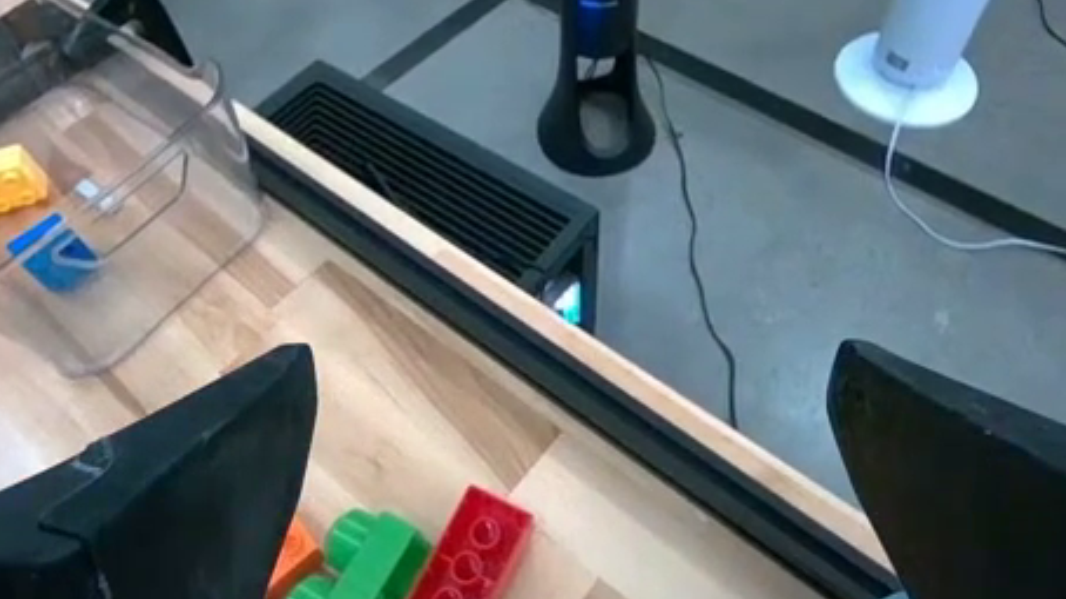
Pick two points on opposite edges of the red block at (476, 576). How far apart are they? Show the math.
Physical size ~ 3.3 cm
Edge pixels: (434, 554), (502, 591)
Size in pixels = sqrt((502 - 434)**2 + (591 - 554)**2) = 77 px
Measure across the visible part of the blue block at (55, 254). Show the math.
Physical size ~ 2.5 cm
Edge pixels: (33, 274), (77, 235)
Size in pixels = sqrt((77 - 33)**2 + (274 - 235)**2) = 59 px
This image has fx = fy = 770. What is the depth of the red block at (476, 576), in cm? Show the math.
Depth = focal length * physical size / size in pixels = 770 * 3.3 / 77 = 33.0 cm
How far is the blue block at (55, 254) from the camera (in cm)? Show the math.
Depth = focal length * physical size / size in pixels = 770 * 2.5 / 59 = 32.6 cm
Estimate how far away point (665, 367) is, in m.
1.318
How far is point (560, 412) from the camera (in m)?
0.381
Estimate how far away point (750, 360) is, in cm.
131.5
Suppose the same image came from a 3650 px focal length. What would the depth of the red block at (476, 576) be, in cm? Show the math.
Depth = focal length * physical size / size in pixels = 3650 * 3.3 / 77 = 156.4 cm
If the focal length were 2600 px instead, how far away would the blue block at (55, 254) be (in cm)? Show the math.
Depth = focal length * physical size / size in pixels = 2600 * 2.5 / 59 = 110.2 cm
